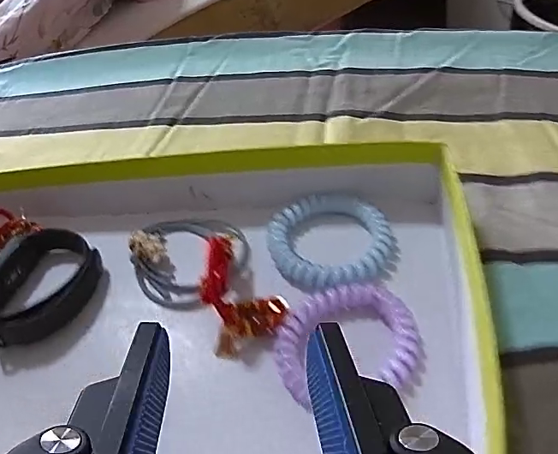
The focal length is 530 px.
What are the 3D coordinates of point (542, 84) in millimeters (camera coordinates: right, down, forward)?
(169, -88, 297)

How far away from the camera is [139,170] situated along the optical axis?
24.9 cm

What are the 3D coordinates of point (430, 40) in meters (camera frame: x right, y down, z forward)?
(0.110, -0.130, 0.347)

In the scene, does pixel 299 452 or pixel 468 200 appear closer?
pixel 299 452

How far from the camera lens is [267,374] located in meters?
0.191

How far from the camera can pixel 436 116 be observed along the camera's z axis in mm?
290

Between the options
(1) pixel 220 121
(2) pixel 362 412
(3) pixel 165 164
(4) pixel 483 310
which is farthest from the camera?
(1) pixel 220 121

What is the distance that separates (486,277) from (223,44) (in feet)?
0.895

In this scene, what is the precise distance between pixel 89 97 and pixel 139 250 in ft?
0.629

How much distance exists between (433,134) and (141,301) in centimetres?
17.7

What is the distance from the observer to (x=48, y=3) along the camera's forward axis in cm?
65.5

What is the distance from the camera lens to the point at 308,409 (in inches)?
6.99

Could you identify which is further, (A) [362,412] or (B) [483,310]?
(B) [483,310]

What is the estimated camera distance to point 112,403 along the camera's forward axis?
0.088 meters

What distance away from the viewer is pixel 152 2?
816 millimetres

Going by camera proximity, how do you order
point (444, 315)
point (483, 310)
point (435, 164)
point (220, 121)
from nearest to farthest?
point (483, 310)
point (444, 315)
point (435, 164)
point (220, 121)

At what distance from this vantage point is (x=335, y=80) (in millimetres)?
330

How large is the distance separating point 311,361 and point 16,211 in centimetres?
22.0

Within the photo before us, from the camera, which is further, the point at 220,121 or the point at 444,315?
the point at 220,121

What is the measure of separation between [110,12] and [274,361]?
30.12 inches

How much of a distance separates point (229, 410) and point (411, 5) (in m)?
1.312

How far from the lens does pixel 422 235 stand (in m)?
0.227

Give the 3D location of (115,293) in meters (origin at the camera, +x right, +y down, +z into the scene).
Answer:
(-0.073, 0.030, 0.227)
